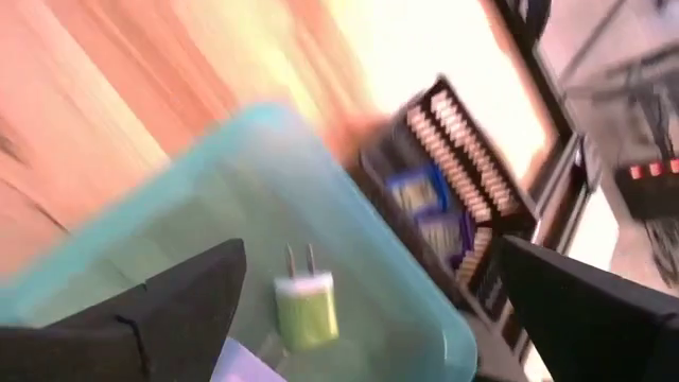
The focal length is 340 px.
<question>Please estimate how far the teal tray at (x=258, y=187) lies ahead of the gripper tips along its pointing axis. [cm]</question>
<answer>10.0</answer>
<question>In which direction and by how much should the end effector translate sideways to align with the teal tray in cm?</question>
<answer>6.5 left</answer>
